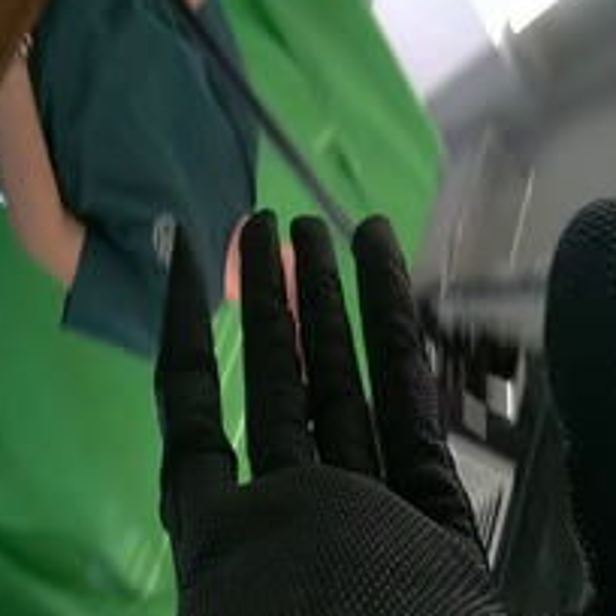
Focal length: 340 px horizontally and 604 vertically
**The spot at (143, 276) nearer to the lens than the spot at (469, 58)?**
yes

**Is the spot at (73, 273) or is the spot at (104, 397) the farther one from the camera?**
the spot at (104, 397)

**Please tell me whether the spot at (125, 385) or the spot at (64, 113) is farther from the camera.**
the spot at (125, 385)

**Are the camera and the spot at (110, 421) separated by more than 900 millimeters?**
yes

